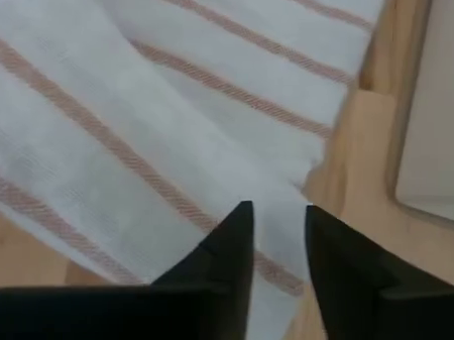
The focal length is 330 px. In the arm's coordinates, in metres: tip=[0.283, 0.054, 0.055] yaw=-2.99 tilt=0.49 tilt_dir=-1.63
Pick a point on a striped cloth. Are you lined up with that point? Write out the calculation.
Striped cloth: at (134, 94)
Spot straight below the gripper: (260, 210)
Gap right in the picture ≈ -0.060 m
Gap up in the picture ≈ 0.055 m
Picture right, in the arm's axes = (cos(yaw), sin(yaw)) = (cos(-2.99), sin(-2.99)) = (-0.989, -0.151)
Picture up, in the arm's axes = (-sin(yaw), cos(yaw)) = (0.151, -0.989)
Move = gap right * picture right + gap up * picture up = -0.060 * (-0.989, -0.151) + 0.055 * (0.151, -0.989) = (0.068, -0.045) m
New position = tip + move = (0.283, 0.054) + (0.068, -0.045) = (0.351, 0.009) m
Length of the move = sqrt(0.068^2 + (-0.045)^2) = 0.082 m
Lined up (within 0.02 m)? 0.082 >= 0.02, so no
